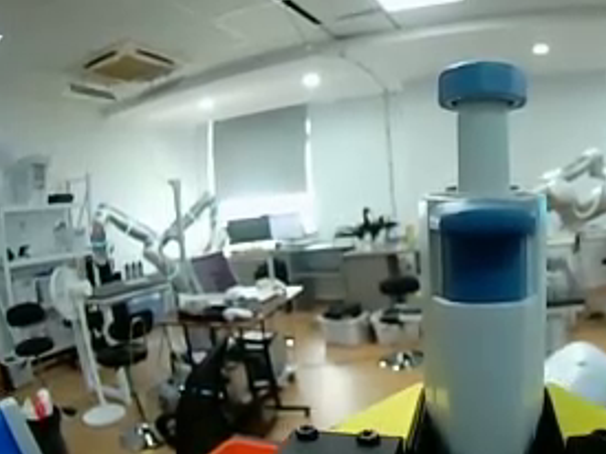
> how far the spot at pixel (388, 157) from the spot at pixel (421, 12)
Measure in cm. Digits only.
211
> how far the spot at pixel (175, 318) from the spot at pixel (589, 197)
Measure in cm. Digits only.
183
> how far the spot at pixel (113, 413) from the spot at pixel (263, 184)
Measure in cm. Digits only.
362
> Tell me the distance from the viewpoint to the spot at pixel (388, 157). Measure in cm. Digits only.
522
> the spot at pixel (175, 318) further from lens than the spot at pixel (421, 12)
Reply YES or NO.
NO
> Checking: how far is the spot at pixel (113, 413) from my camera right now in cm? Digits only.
282
